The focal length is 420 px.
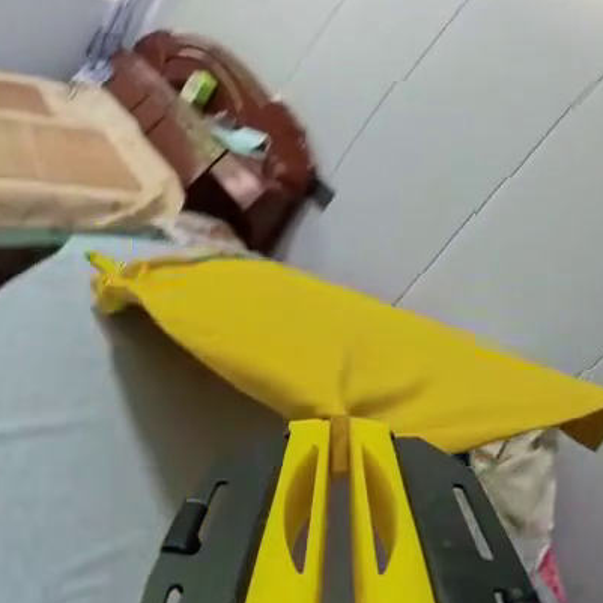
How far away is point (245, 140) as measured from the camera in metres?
1.767

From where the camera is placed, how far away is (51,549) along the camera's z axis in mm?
340

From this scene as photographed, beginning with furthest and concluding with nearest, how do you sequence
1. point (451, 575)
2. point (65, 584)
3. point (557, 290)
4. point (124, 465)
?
point (557, 290) → point (124, 465) → point (65, 584) → point (451, 575)

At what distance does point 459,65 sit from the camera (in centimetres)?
127.9

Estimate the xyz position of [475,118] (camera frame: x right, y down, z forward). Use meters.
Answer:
(0.516, -0.601, 1.239)

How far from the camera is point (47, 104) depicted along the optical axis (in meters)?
2.055

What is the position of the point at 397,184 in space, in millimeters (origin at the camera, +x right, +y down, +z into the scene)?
(310, -403, 1416)

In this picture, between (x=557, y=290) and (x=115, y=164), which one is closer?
(x=557, y=290)

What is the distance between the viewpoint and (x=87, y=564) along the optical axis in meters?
0.348

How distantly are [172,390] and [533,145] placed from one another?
116.0 cm

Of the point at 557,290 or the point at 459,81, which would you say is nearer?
the point at 557,290

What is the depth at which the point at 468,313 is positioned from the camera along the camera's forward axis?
122.9cm

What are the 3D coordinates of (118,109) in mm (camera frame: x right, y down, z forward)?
(-1037, -1151, 2291)

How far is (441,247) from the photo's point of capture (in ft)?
4.276

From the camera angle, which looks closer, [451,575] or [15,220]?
[451,575]

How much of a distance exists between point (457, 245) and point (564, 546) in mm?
972

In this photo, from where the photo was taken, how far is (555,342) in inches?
41.24

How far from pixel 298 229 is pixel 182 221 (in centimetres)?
44.2

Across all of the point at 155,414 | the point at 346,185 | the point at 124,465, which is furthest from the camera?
the point at 346,185

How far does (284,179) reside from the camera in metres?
1.644

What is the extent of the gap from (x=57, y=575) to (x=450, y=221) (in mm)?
1297

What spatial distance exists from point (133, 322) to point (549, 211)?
1.082 metres

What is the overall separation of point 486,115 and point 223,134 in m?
1.053
